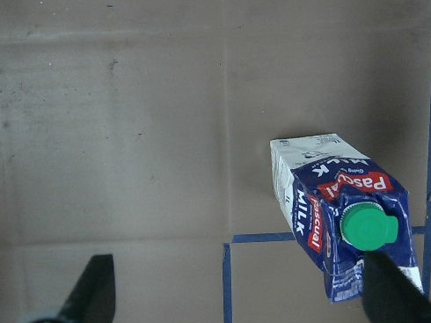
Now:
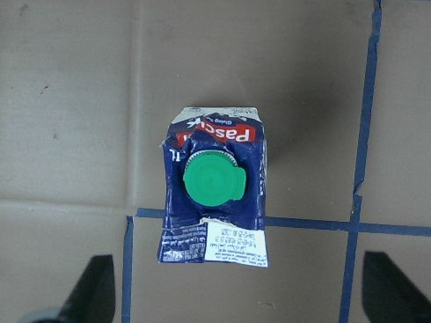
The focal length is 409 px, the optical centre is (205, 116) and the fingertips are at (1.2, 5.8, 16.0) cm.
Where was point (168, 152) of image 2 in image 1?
[327, 209]
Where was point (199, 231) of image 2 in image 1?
[355, 270]
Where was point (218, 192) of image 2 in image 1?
[375, 238]
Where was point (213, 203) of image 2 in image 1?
[372, 248]
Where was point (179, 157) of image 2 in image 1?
[338, 213]
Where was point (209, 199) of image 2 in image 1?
[369, 245]
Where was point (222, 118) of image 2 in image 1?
[352, 167]
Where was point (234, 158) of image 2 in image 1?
[381, 207]
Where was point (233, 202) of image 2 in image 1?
[383, 244]
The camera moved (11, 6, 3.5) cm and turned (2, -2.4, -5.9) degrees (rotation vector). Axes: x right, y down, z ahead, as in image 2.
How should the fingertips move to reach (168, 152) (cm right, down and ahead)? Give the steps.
Same point in image 1: (327, 209)
Lens distortion: small
Corrected for the turn = (327, 209) rotated by (-2, 2.4, 5.9) degrees = (336, 239)
Disparity in x = 336 - 168 = 168 px
Pixels from centre = 336 - 205 = 131 px
Depth = (focal length * move right - pixels from centre * move ahead) / disparity = (409 * 11 - 131 * 3.5) / 168 = (4499 - 458.5) / 168 = 4040.5 / 168 = 24.1 cm
Right of the camera = (x - centre x) * depth / focal length = (168 - 205) * 24.1 / 409 = -2.2 cm
Down from the camera = (y - centre y) * depth / focal length = (152 - 116) * 24.1 / 409 = 2.1 cm
Offset = (right, down, depth) - fingertips = (-2.2, 2.1, 24.1) - (1.2, 5.8, 16.0) = (-3.4, -3.7, 8.1) cm
If I closed now, would that point be between the fingertips? no
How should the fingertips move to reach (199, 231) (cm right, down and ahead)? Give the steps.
Same point in image 1: (355, 270)
Lens distortion: small
Corrected for the turn = (355, 270) rotated by (-2, 2.4, 5.9) degrees = (359, 305)
Disparity in x = 359 - 199 = 160 px
Pixels from centre = 359 - 205 = 154 px
Depth = (focal length * move right - pixels from centre * move ahead) / disparity = (409 * 11 - 154 * 3.5) / 160 = (4499 - 539) / 160 = 3960 / 160 = 24.8 cm
Right of the camera = (x - centre x) * depth / focal length = (199 - 205) * 24.8 / 409 = -0.4 cm
Down from the camera = (y - centre y) * depth / focal length = (231 - 116) * 24.8 / 409 = 7.0 cm
Offset = (right, down, depth) - fingertips = (-0.4, 7.0, 24.8) - (1.2, 5.8, 16.0) = (-1.6, 1.2, 8.8) cm
If I closed now, would that point be between the fingertips? no
